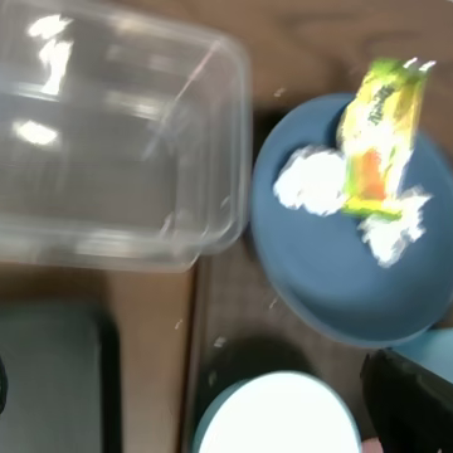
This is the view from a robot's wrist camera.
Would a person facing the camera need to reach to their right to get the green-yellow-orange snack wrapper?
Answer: no
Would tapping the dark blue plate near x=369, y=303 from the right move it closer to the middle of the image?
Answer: yes
